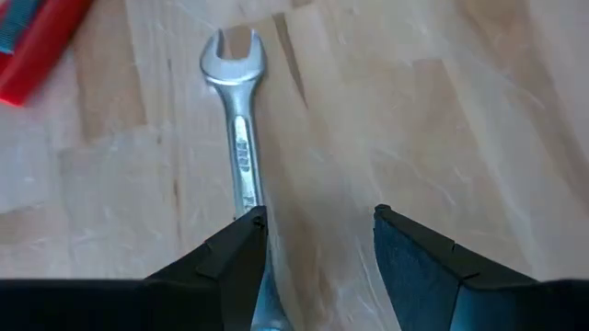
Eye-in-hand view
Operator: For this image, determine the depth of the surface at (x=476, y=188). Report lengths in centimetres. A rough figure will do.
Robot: 12 centimetres
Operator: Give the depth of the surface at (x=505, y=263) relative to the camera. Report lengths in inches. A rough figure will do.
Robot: 4 inches
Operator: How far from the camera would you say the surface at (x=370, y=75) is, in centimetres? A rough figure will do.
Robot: 13 centimetres
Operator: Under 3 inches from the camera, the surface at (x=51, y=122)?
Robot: No
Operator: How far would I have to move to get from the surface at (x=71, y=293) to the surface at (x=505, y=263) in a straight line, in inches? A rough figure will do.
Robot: 5 inches
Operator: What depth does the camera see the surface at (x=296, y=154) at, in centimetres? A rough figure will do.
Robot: 12 centimetres
